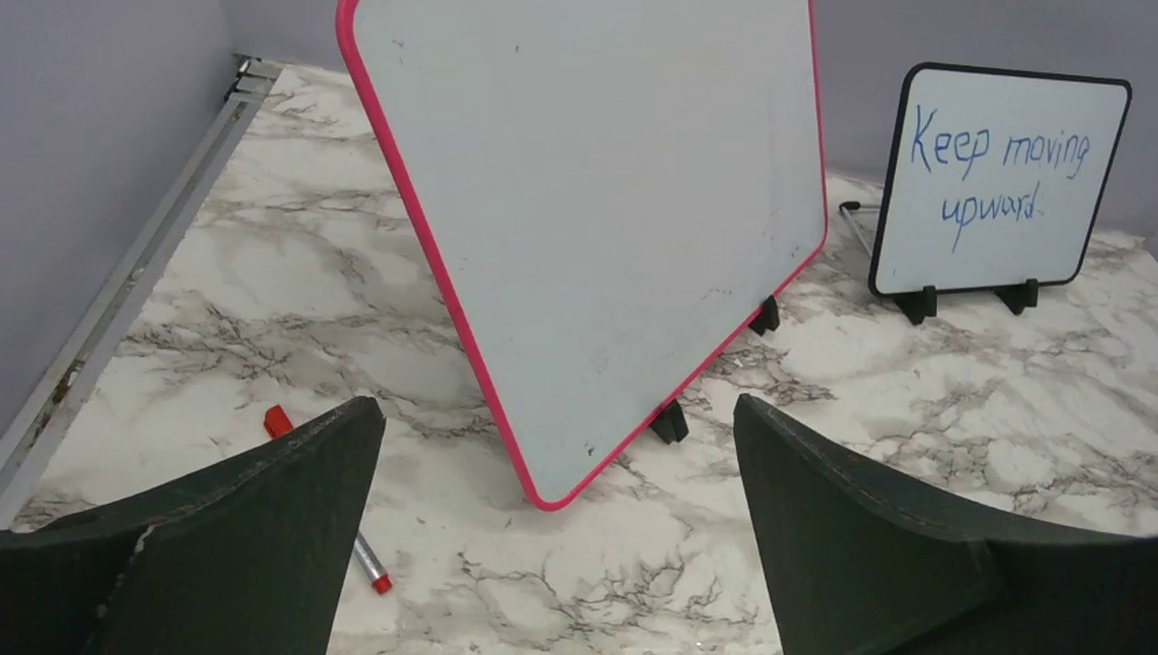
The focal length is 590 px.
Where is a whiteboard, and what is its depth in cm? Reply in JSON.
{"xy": [1007, 133], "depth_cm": 55.9}
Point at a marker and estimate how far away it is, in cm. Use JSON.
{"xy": [275, 412], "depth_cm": 38.9}
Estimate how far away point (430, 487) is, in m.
0.387
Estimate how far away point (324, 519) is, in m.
0.113
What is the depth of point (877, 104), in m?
0.668
